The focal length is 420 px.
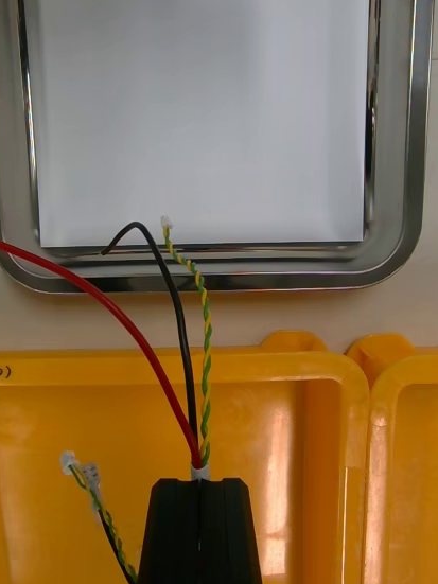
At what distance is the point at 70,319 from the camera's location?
289 millimetres

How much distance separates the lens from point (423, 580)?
1.077ft

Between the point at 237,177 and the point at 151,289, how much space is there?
9.1 cm

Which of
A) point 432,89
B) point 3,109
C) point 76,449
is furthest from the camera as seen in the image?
point 76,449

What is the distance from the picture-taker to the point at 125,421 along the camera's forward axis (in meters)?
0.30

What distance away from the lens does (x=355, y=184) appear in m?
0.27

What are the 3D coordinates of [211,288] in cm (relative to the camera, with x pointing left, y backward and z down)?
(0.5, -25.2, -0.2)

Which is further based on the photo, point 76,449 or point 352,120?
point 76,449

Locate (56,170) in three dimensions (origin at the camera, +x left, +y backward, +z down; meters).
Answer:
(0.105, -0.266, -0.079)

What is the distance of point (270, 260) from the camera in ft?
0.88

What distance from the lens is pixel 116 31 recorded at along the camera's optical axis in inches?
9.88

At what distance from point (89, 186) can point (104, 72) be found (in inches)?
2.77

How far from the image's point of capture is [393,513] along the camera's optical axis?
316mm

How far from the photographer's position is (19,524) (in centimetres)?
31.3

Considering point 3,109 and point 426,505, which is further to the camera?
point 426,505

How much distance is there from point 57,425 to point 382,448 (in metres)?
0.22

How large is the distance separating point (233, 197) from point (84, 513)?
25.8cm
